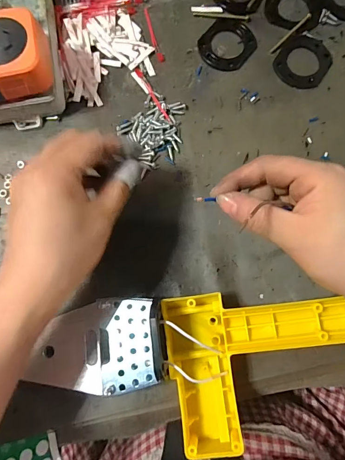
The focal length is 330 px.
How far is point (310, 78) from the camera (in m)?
0.330
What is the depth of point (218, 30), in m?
0.332
